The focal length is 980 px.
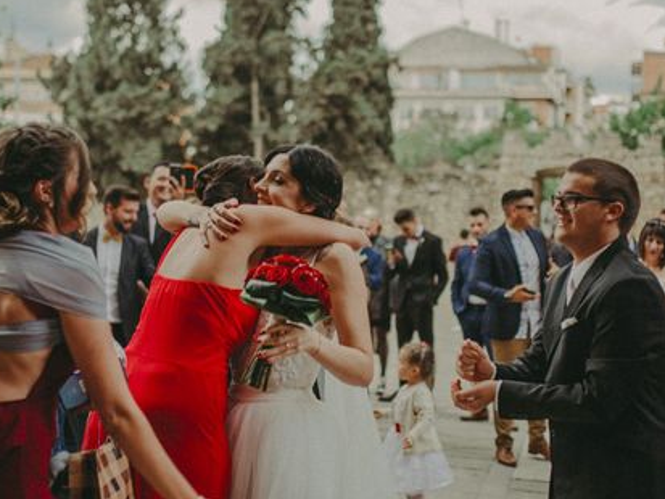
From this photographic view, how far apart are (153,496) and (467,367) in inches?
41.3

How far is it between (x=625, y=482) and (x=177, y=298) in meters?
1.42

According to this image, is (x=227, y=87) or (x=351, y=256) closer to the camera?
(x=351, y=256)

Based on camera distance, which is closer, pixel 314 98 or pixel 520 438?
pixel 520 438

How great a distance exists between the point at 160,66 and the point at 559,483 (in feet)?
112

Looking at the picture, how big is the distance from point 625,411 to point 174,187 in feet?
15.6

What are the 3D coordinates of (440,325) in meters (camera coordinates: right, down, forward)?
(2.07, 1.47, 19.09)

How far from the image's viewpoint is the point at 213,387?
3.04m

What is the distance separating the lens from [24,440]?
7.69 ft

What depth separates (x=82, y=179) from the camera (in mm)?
2515

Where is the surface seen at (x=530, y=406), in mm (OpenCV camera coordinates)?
(576, 457, 2907)

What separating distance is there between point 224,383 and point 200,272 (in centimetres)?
36

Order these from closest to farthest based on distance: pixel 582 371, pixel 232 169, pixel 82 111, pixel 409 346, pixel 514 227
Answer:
pixel 582 371
pixel 232 169
pixel 409 346
pixel 514 227
pixel 82 111

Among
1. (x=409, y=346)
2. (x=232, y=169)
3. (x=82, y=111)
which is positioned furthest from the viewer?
(x=82, y=111)

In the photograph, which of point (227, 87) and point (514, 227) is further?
point (227, 87)

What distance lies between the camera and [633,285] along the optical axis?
2.84 metres

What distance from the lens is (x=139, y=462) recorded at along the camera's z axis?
7.65ft

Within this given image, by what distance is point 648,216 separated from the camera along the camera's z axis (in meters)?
35.7

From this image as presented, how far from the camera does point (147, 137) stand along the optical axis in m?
35.4

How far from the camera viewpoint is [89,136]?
115 feet

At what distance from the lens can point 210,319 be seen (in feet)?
9.94

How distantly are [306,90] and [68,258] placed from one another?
34095 millimetres

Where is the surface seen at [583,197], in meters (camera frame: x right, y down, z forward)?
(0.77, -0.16, 3.06)
